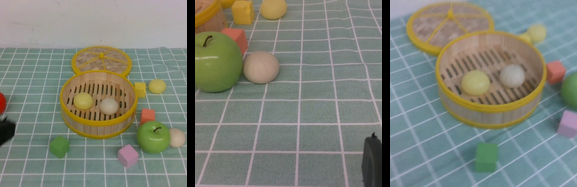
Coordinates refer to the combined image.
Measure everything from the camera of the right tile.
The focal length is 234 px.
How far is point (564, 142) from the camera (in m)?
0.44
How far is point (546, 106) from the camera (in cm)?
50.0
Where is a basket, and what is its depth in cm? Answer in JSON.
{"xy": [490, 107], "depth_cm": 39.2}
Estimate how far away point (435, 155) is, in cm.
38.9
